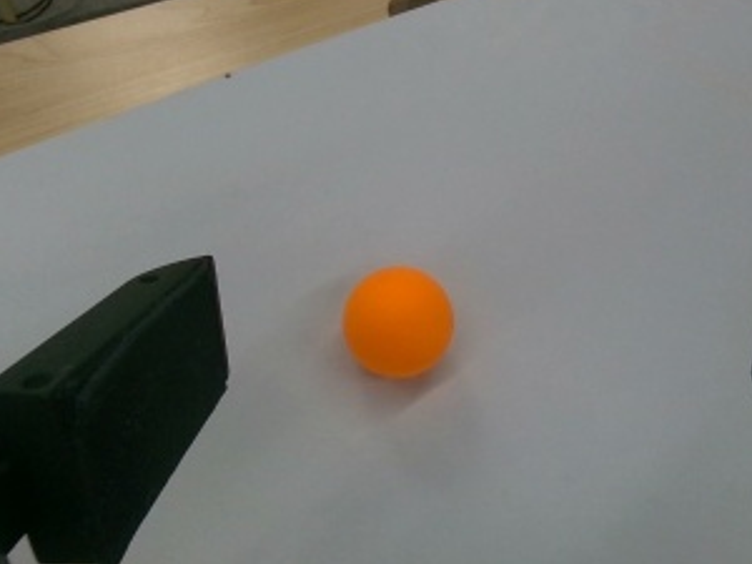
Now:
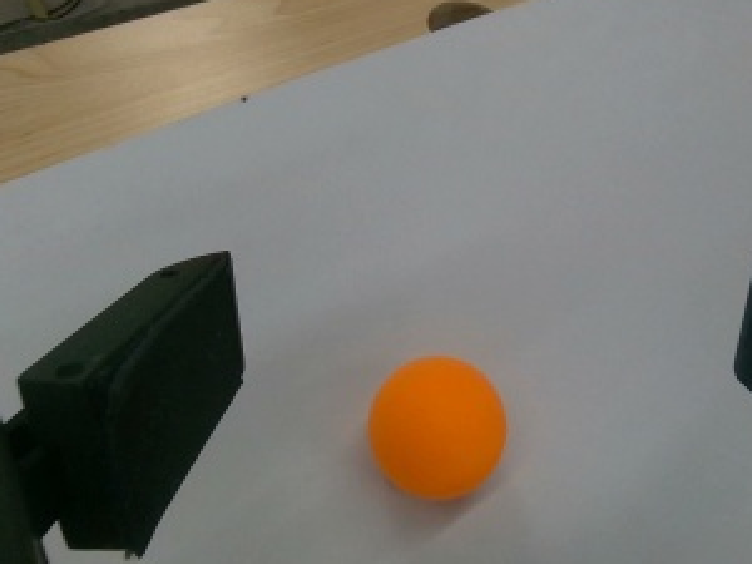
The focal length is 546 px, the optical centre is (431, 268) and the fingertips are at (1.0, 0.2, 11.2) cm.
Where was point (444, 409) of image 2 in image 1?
[401, 303]
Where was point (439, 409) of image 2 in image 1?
[398, 303]
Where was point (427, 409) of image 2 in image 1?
[388, 303]
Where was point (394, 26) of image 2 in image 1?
[359, 13]
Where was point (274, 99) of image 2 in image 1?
[255, 75]
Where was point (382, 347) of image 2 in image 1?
[353, 273]
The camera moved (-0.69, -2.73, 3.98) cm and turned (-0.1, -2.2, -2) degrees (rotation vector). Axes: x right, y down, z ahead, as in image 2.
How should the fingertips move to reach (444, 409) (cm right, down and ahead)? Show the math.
Match in image 1: (401, 303)
Lens distortion: small
Corrected for the turn = (401, 303) rotated by (0.1, 2.2, 2) degrees = (421, 301)
Disparity in y = 301 − 409 = -108 px
Pixels from centre = 301 − 268 = 33 px
Depth = (focal length × move down − pixels from centre × move ahead) ÷ disparity = (546 × (-2.73) − 33 × 3.98) ÷ (-108) = (-1490.58 − 131.34) ÷ (-108) = -1621.92 ÷ (-108) = 15.0 cm
Right of the camera = (x − centre x) × depth ÷ focal length = (444 − 431) × 15.0 ÷ 546 = 0.4 cm
Down from the camera = (y − centre y) × depth ÷ focal length = (409 − 268) × 15.0 ÷ 546 = 3.9 cm
From the fingertips = (right, down, depth) − fingertips = (0.4, 3.9, 15.0) − (1.0, 0.2, 11.2) = (-0.6, 3.7, 3.8) cm
Would the fingertips close on that exact spot? no
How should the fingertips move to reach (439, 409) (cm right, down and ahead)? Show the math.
Match in image 1: (398, 303)
Lens distortion: small
Corrected for the turn = (398, 303) rotated by (0.1, 2.2, 2) degrees = (418, 301)
Disparity in y = 301 − 409 = -108 px
Pixels from centre = 301 − 268 = 33 px
Depth = (focal length × move down − pixels from centre × move ahead) ÷ disparity = (546 × (-2.73) − 33 × 3.98) ÷ (-108) = (-1490.58 − 131.34) ÷ (-108) = -1621.92 ÷ (-108) = 15.0 cm
Right of the camera = (x − centre x) × depth ÷ focal length = (439 − 431) × 15.0 ÷ 546 = 0.2 cm
Down from the camera = (y − centre y) × depth ÷ focal length = (409 − 268) × 15.0 ÷ 546 = 3.9 cm
From the fingertips = (right, down, depth) − fingertips = (0.2, 3.9, 15.0) − (1.0, 0.2, 11.2) = (-0.8, 3.7, 3.8) cm
Would the fingertips close on that exact spot? no
